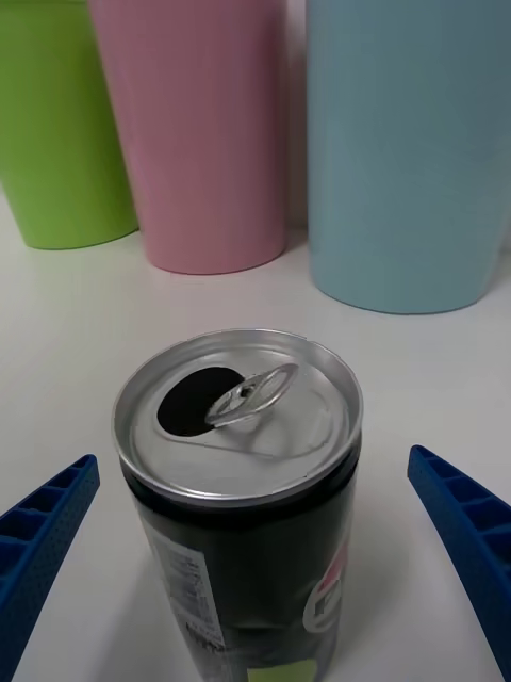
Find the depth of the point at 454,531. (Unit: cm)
Close to 10.8cm.
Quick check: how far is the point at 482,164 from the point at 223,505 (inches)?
10.5in or so.
